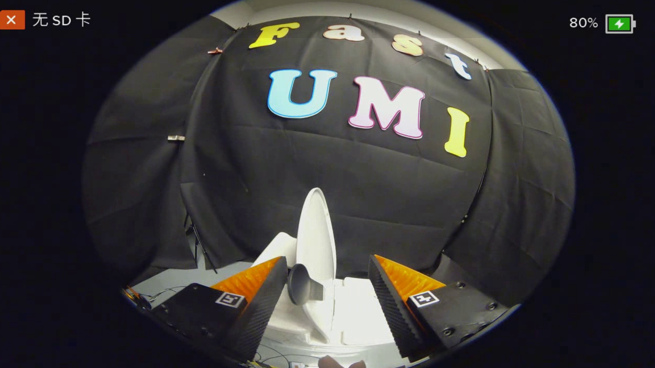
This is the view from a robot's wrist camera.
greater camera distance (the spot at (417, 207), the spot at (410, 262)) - the spot at (410, 262)
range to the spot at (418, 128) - 69.8 centimetres
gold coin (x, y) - no gold coin in view
